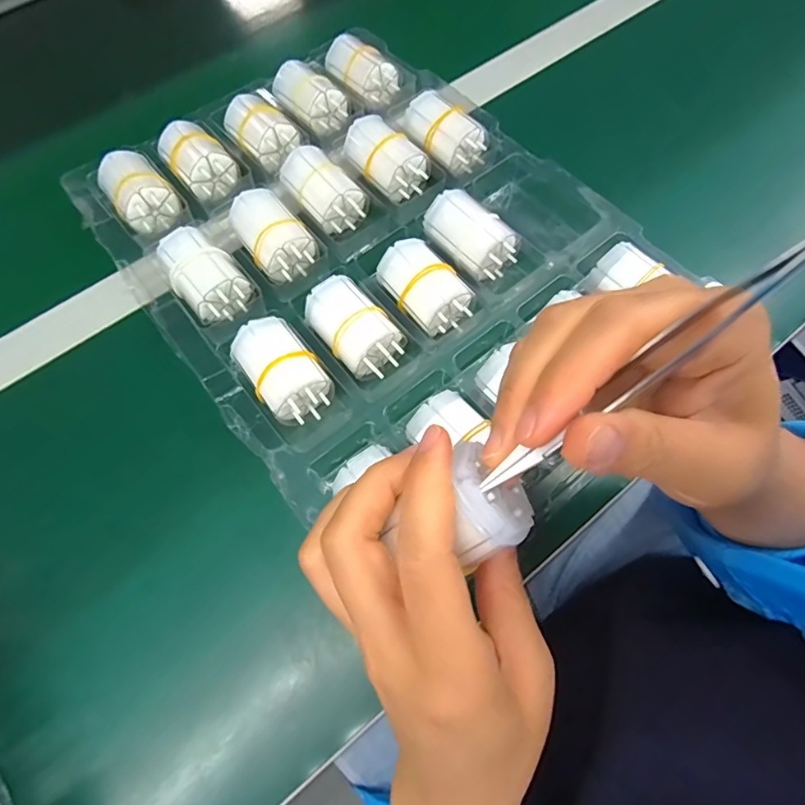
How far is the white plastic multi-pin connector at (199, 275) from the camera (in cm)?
31.1
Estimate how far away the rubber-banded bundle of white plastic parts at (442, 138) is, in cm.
35.9
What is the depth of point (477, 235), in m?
0.303
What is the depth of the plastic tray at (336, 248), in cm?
32.8
